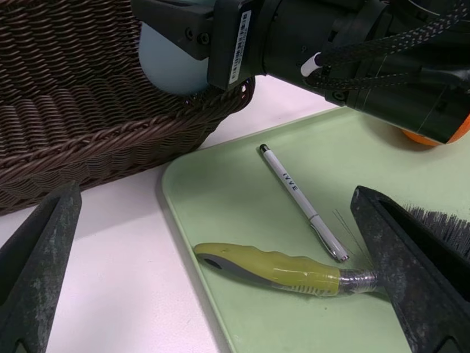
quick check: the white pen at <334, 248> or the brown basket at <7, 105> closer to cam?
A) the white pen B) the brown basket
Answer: A) the white pen
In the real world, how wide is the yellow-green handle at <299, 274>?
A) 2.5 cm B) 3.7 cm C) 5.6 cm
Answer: A) 2.5 cm
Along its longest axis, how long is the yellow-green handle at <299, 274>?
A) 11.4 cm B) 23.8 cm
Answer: A) 11.4 cm
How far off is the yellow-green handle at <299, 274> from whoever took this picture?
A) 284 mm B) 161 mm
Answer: A) 284 mm
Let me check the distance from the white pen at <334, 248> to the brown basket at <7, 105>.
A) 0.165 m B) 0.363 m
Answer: B) 0.363 m
